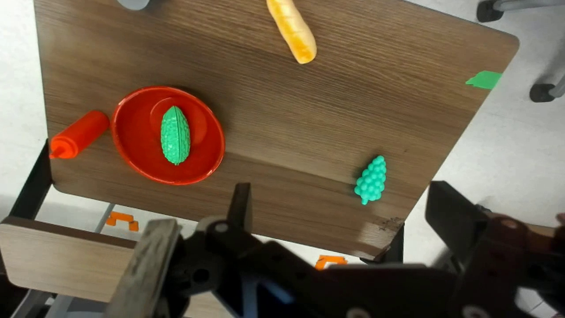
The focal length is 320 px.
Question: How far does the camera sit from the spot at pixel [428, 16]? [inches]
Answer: ~16.3 in.

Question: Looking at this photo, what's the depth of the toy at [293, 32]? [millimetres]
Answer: ~407 mm.

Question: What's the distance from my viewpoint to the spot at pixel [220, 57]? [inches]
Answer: ~17.6 in.

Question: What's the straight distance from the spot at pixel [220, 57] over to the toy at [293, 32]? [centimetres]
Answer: ~10.9 cm.

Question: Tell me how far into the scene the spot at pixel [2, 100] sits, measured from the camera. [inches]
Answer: ~47.5 in.

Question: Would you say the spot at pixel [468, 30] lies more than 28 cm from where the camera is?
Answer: Yes.

